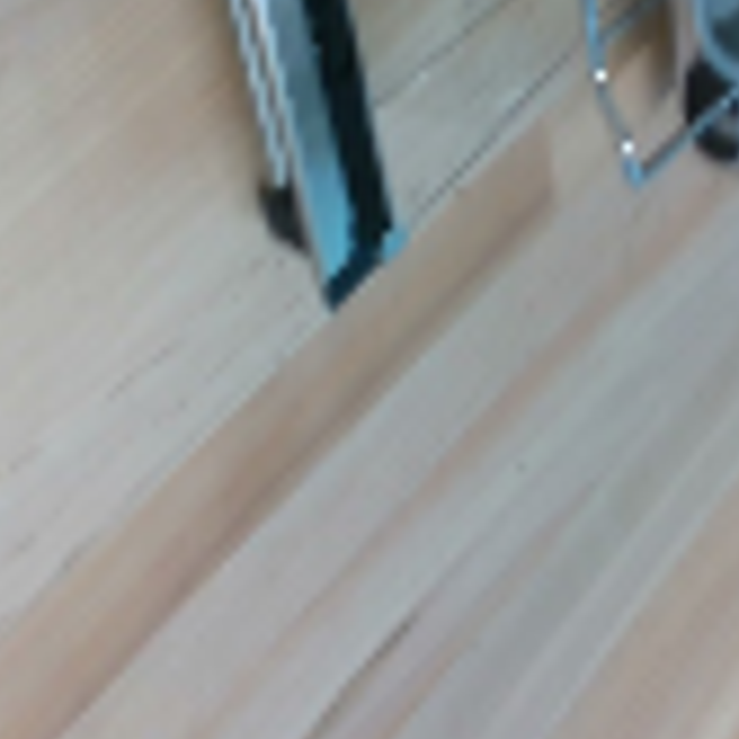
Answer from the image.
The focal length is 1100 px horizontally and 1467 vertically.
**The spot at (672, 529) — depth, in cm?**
53.5

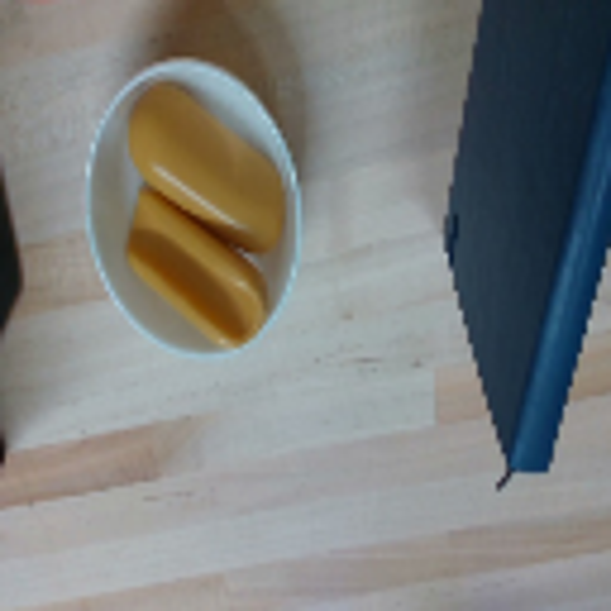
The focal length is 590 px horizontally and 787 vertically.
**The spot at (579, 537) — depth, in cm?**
44.4

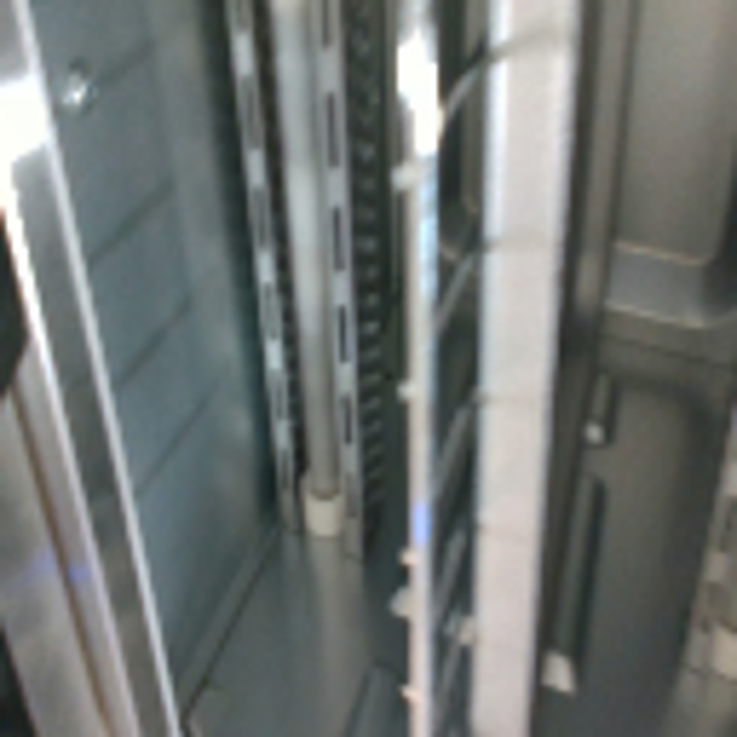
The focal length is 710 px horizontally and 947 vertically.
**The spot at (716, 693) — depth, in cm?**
21.0

